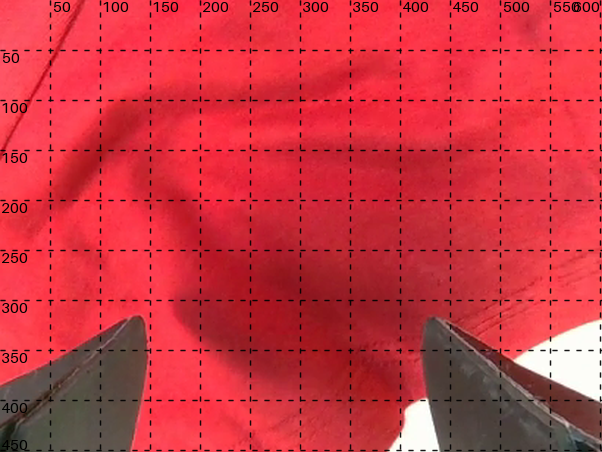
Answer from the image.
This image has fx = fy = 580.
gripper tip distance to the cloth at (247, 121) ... 57 mm
